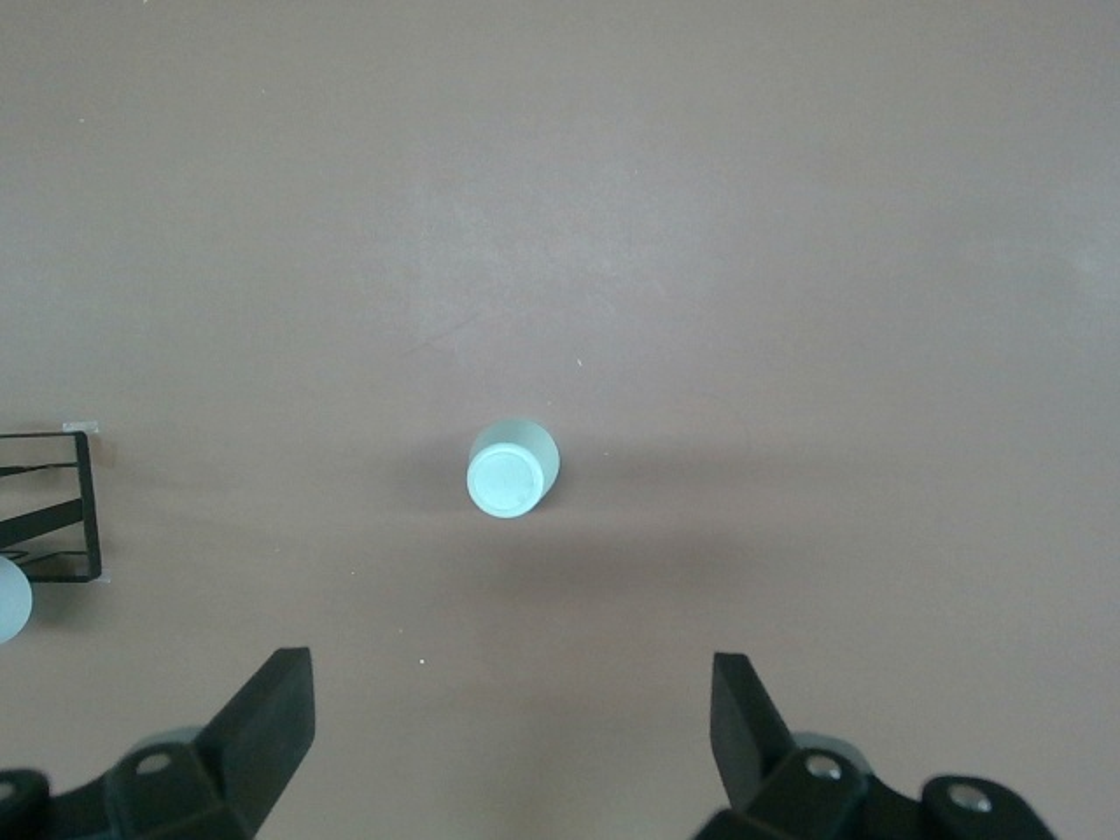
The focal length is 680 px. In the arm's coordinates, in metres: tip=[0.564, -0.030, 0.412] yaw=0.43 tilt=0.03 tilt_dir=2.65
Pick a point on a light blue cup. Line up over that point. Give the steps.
Light blue cup: pixel (515, 455)
Going straight down, the gripper lands at: (557, 451)
Error right in the image ≈ -0.028 m
Error up in the image ≈ 0.008 m
Image right, in the arm's axes = (cos(yaw), sin(yaw)) = (cos(0.43), sin(0.43)) = (0.909, 0.417)
Image up, in the arm's axes = (-sin(yaw), cos(yaw)) = (-0.417, 0.909)
Move = error right · image right + error up · image up = -0.028 · (0.909, 0.417) + 0.008 · (-0.417, 0.909) = (-0.029, -0.004) m
Goal = tip + move = (0.564, -0.030) + (-0.029, -0.004) = (0.535, -0.034) m
Length of the move = √((-0.029)² + (-0.004)²) = 0.029 m
Lined up before the move (within 0.02 m)? 0.029 ≥ 0.02, so no
